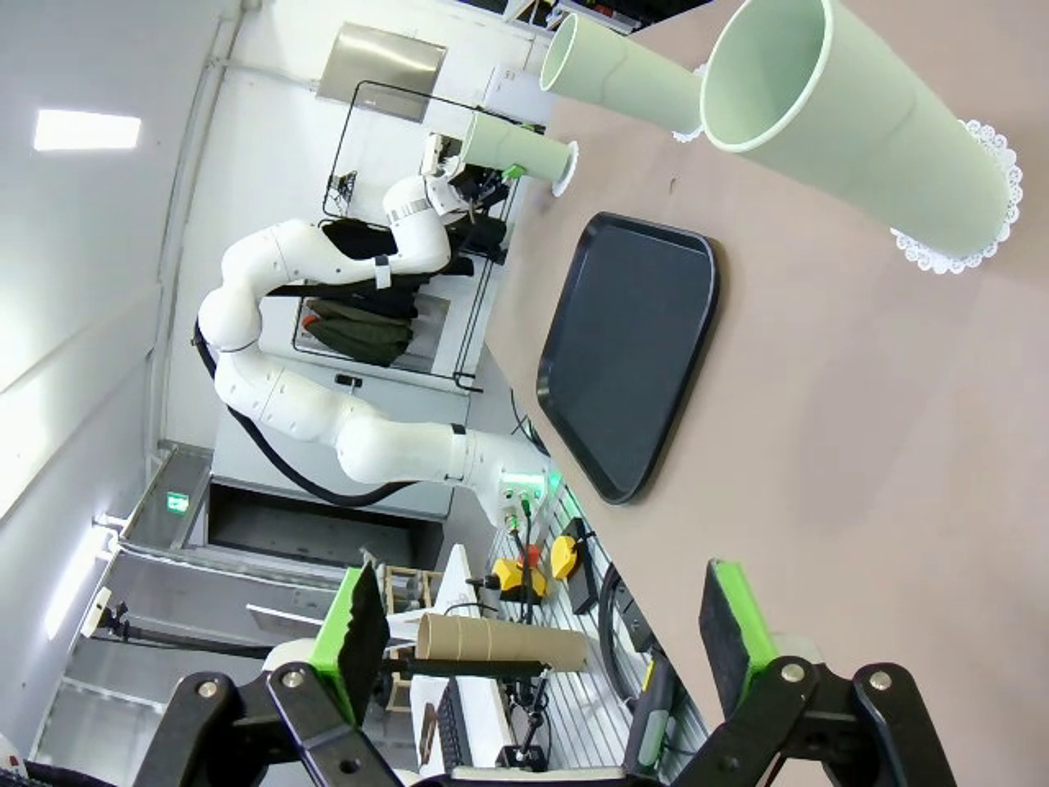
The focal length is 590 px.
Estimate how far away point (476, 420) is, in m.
4.463
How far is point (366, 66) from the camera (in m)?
3.600
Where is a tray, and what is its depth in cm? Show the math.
Position in the image: (631, 353)
Endpoints: (584, 471), (663, 227)
Size in pixels = √((663 − 584)² + (471 − 227)²) = 256 px
Physical size ≈ 26.5 cm
Depth = focal length × physical size / size in pixels = 590 × 26.5 / 256 = 61.1 cm
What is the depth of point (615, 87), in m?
0.497
